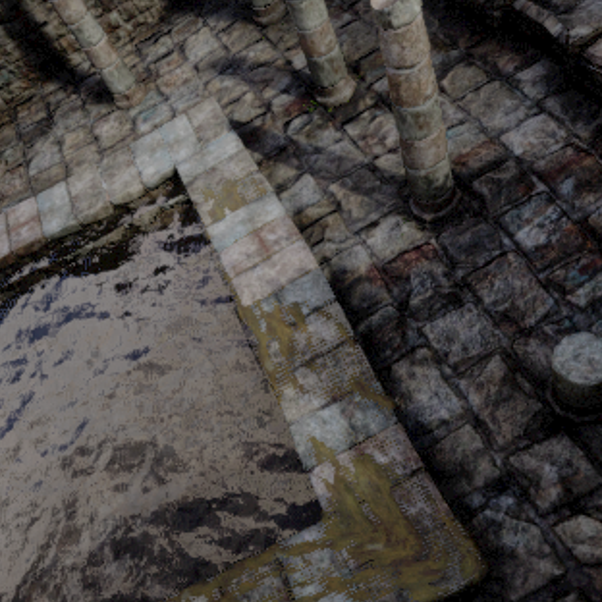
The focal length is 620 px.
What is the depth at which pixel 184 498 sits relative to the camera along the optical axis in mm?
8062

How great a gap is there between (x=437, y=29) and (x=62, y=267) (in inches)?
320

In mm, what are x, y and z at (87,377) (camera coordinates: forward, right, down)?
(9832, -3437, 1241)

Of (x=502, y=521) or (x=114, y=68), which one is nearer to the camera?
(x=502, y=521)

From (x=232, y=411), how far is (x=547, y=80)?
23.0 ft

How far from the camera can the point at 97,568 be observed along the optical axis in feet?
25.9

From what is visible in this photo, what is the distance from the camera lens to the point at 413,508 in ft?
21.6

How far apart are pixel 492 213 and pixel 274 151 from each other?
413cm

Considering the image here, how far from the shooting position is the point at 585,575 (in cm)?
603

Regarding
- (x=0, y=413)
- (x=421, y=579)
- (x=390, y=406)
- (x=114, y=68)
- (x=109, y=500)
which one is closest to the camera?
(x=421, y=579)

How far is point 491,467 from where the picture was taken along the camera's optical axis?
22.6 ft

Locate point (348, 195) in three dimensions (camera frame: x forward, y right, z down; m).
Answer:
(9.78, 0.74, -1.63)

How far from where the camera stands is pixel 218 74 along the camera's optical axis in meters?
12.9

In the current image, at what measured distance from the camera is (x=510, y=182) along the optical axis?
29.1ft

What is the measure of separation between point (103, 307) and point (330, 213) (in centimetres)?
425

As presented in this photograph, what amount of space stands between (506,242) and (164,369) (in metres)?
5.28

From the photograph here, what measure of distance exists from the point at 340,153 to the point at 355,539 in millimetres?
6327

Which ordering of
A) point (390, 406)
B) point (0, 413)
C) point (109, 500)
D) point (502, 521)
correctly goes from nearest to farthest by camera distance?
1. point (502, 521)
2. point (390, 406)
3. point (109, 500)
4. point (0, 413)

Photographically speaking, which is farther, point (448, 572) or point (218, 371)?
point (218, 371)

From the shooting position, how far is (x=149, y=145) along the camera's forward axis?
11749 millimetres

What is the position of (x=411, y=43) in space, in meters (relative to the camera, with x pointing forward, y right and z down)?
(6.80, 1.19, -2.77)

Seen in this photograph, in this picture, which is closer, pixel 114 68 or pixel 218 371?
pixel 218 371

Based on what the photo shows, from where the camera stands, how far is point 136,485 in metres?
8.41
